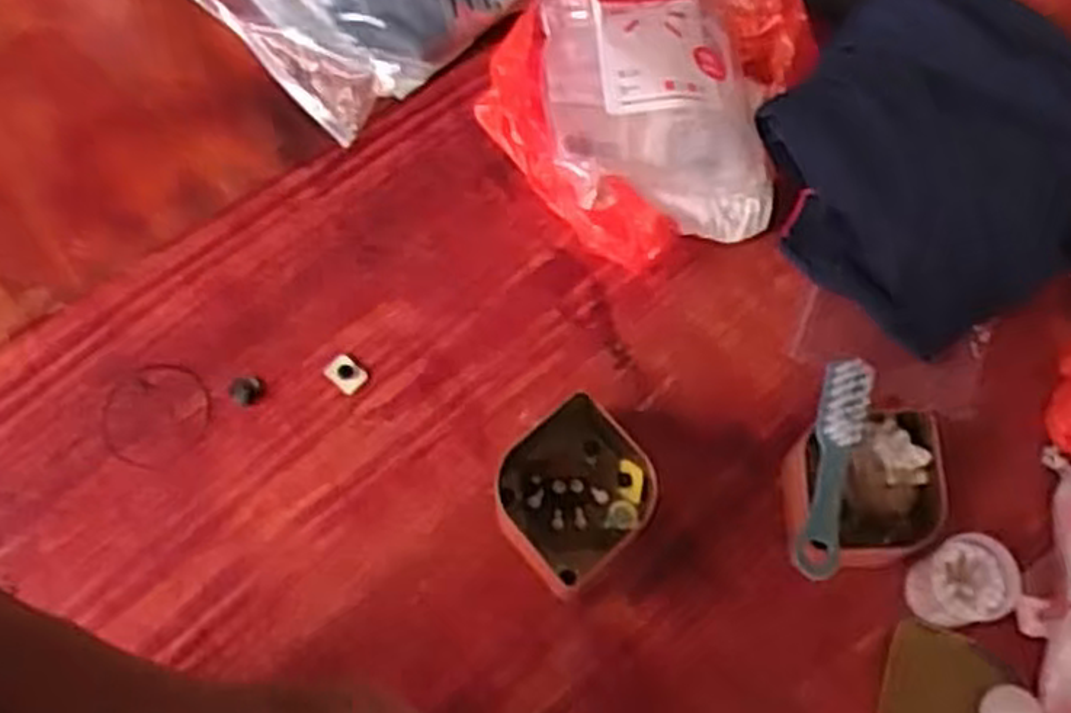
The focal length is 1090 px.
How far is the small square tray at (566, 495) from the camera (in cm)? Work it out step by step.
Edge pixels: (514, 548), (632, 438)
Real size across the line of sight ≈ 11.2 cm
Size in the image = sqrt((632 - 514)^2 + (548 - 438)^2) = 161 px
Depth = focal length * real size / size in the image = 1090 * 11.2 / 161 = 75.8 cm
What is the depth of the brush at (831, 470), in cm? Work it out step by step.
Edge pixels: (853, 359), (810, 580)
Real size across the line of sight ≈ 15.1 cm
Size in the image = sqrt((853 - 810)^2 + (580 - 359)^2) = 225 px
Depth = focal length * real size / size in the image = 1090 * 15.1 / 225 = 73.2 cm
